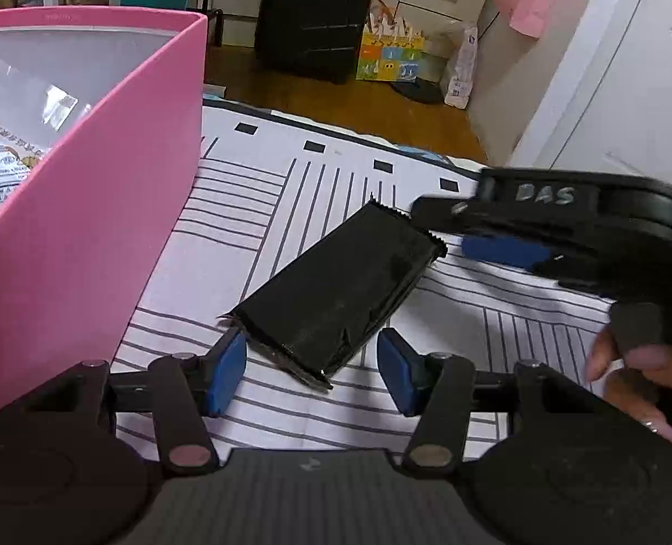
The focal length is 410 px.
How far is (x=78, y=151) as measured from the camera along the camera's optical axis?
0.10 meters

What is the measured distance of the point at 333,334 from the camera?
18.4 cm

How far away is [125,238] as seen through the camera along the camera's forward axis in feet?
0.50

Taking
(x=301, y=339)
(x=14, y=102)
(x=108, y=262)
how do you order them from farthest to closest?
(x=14, y=102)
(x=301, y=339)
(x=108, y=262)

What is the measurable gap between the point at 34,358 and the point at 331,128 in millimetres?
315

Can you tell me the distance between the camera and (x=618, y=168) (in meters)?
1.10

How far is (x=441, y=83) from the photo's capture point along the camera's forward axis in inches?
60.57

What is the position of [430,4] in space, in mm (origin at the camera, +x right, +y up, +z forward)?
(387, 1022, 1318)

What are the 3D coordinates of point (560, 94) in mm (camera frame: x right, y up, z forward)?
(646, 486, 962)

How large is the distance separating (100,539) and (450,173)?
0.34m

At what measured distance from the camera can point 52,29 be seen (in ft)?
0.57

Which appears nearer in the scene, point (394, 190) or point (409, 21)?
point (394, 190)

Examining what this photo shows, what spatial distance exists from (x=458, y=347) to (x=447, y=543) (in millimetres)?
172

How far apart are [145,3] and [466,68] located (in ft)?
3.85

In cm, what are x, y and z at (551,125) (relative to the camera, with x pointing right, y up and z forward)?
(64.4, 41.7, 104.1)

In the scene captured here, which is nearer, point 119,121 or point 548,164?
point 119,121

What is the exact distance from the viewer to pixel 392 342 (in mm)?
123

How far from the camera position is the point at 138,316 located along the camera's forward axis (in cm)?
18.2

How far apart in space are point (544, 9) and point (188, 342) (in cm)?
128.9

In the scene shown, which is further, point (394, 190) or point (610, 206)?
point (394, 190)

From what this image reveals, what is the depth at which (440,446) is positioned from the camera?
2.62 inches

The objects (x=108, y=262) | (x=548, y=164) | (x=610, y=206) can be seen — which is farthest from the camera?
(x=548, y=164)

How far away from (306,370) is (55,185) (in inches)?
4.81
